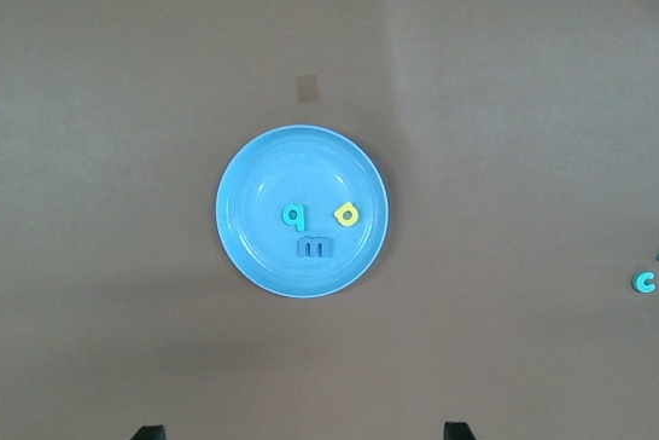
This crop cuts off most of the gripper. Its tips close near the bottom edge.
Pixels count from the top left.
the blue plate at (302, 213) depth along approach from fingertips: 0.396 meters
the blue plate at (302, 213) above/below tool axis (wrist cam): 0.077 meters up
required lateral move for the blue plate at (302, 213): left
